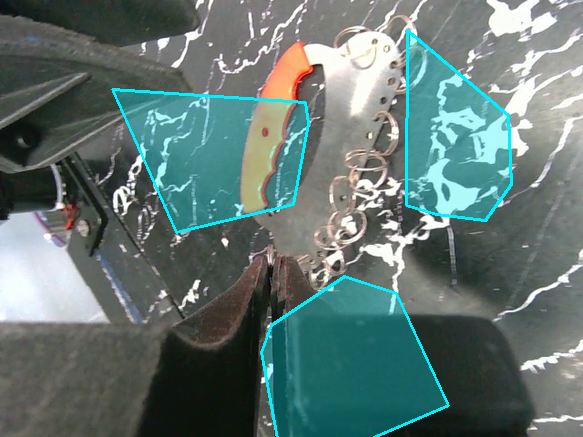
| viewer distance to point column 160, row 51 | 12 inches |
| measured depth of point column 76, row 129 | 6 inches |
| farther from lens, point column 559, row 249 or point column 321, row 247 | Point column 321, row 247 |
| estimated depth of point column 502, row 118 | 7 inches |
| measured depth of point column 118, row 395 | 1 inch |
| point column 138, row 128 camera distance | 13 inches |
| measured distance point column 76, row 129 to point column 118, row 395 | 6 inches |
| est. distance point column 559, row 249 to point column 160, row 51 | 12 inches |
